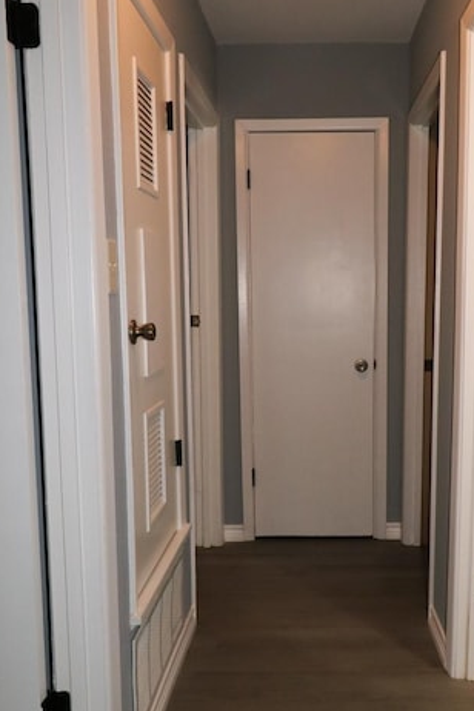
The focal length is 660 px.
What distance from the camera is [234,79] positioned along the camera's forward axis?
317cm

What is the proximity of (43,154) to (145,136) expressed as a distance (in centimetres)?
55

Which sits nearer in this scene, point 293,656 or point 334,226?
point 293,656

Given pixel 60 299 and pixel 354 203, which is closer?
pixel 60 299

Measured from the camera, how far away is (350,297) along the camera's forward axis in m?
3.21

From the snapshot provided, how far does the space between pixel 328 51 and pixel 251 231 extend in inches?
36.3

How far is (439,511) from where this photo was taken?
2306 mm

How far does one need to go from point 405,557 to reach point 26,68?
2.62m

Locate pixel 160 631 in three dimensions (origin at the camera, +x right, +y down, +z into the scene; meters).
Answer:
(-0.22, 0.85, 2.05)

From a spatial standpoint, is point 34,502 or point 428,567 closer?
point 34,502

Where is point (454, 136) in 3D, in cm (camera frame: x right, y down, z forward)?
(71, -71, 206)

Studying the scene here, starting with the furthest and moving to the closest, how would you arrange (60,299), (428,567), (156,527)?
(428,567)
(156,527)
(60,299)

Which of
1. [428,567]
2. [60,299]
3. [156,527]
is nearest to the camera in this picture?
[60,299]

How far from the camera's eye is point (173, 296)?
2182 millimetres

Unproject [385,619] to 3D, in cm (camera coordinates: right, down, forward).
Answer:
(59, 103, 251)

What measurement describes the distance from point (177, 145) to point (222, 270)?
3.55 feet

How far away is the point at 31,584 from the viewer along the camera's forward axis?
144 cm

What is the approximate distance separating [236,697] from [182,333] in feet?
3.90

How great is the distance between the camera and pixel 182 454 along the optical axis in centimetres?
231

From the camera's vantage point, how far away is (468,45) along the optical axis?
1.85 meters

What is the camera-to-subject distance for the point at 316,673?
7.16 ft

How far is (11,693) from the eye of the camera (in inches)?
57.8

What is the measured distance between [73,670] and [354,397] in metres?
2.05
